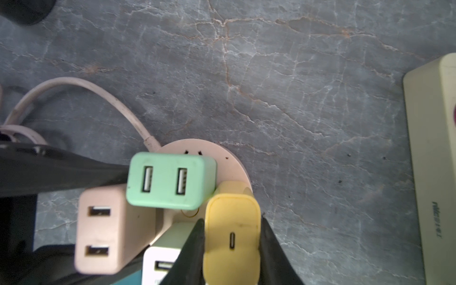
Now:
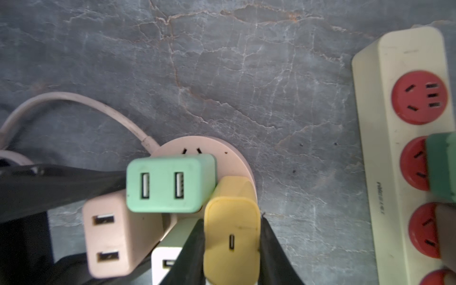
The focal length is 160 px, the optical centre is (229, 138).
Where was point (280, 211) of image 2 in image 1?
[323, 222]
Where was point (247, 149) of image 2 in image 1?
[292, 153]
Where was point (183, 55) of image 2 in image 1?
[236, 56]
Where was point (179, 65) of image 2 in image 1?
[231, 65]
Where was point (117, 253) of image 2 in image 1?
moved
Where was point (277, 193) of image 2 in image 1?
[321, 203]
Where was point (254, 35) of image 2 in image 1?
[306, 45]
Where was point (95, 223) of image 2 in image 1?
moved
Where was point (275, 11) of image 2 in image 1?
[329, 25]
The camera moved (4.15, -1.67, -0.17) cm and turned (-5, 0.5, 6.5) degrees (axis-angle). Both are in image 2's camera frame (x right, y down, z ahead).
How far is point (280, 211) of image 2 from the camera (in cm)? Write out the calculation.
Same point in image 1: (323, 222)
Lens distortion: small, but non-square pixels can throw off triangulation
Depth ≈ 15.2 cm
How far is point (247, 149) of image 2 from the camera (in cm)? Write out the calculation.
Same point in image 1: (292, 153)
Lens distortion: small
Corrected for the turn = (292, 153) rotated by (5, -0.5, -6.5) degrees = (291, 132)
Parallax in x = 291 − 247 = 44 px
Pixels from centre = 291 − 229 = 62 px
Depth = (focal length × move right − pixels from centre × move ahead) / parallax = (160 × 4.15 − 62 × (-0.17)) / 44 = (664 − (-10.54)) / 44 = 674.54 / 44 = 15.3 cm
